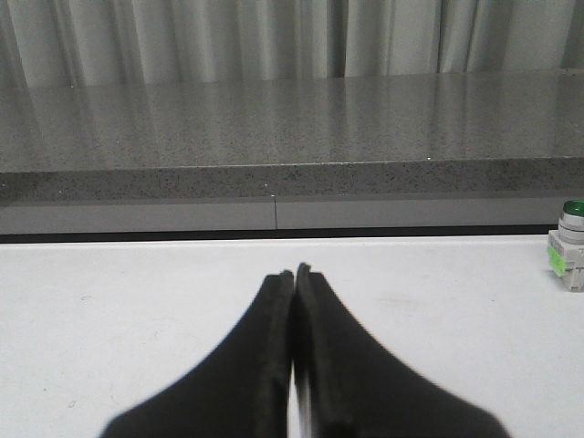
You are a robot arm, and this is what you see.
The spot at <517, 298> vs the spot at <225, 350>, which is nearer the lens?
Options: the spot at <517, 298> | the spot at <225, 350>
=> the spot at <225, 350>
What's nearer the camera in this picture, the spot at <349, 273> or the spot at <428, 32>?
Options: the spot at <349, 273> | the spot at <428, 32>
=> the spot at <349, 273>
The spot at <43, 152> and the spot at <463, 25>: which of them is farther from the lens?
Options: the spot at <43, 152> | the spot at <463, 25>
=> the spot at <463, 25>
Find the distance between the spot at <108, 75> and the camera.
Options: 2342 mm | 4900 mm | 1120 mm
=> 1120 mm
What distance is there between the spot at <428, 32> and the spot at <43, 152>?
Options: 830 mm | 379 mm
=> 830 mm
